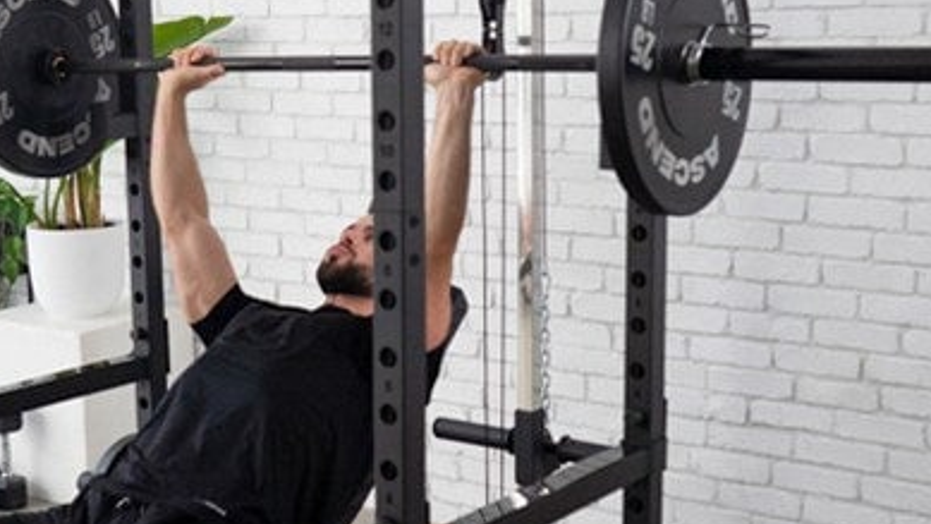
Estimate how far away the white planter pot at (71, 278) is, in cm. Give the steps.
Endpoints: (28, 272), (129, 272)
Physical size ≈ 27.2 cm
Size in the image = 129 − 28 = 101 px
Focal length ≈ 1560 px
Depth = focal length × physical size / size in the image = 1560 × 27.2 / 101 = 420.1 cm
